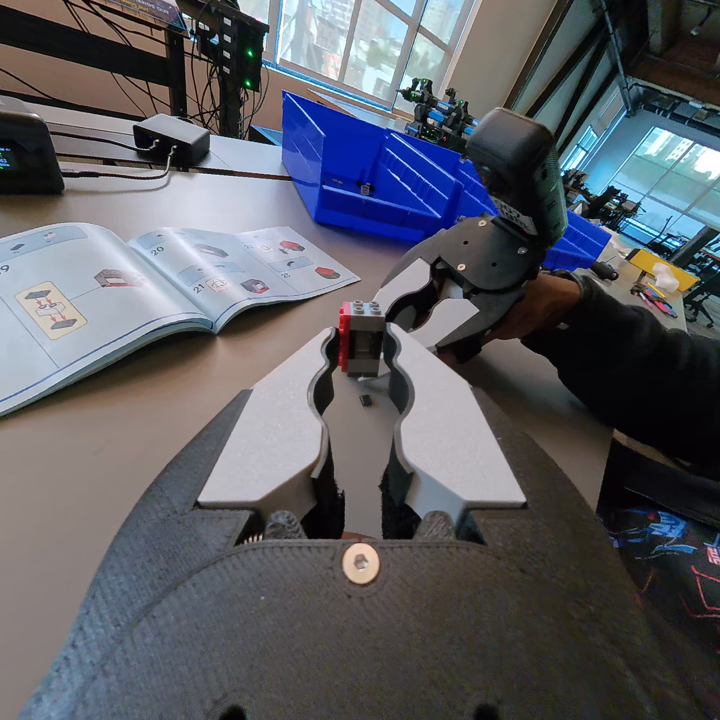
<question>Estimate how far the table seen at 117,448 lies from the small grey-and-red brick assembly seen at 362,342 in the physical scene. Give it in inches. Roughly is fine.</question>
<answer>approx. 5 inches</answer>
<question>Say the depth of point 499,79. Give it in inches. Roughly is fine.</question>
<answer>approx. 162 inches</answer>
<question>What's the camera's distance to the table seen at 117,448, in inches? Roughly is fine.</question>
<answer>approx. 6 inches</answer>
